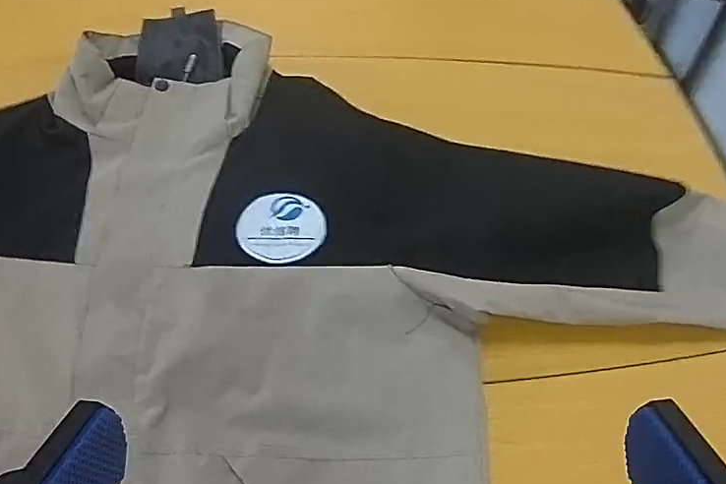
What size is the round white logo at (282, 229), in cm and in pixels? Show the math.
Physical span ≈ 8.4 cm
Edge pixels: (234, 229), (327, 229)
Span in the image = 327 − 234 = 93 px
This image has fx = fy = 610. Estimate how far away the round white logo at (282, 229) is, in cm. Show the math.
Depth = focal length × physical span ÷ span in the image = 610 × 8.4 ÷ 93 = 55.1 cm
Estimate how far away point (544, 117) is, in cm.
70.0
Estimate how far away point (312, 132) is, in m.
0.614
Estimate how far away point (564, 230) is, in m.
0.565
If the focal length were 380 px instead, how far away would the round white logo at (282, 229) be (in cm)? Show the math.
Depth = focal length × physical span ÷ span in the image = 380 × 8.4 ÷ 93 = 34.3 cm
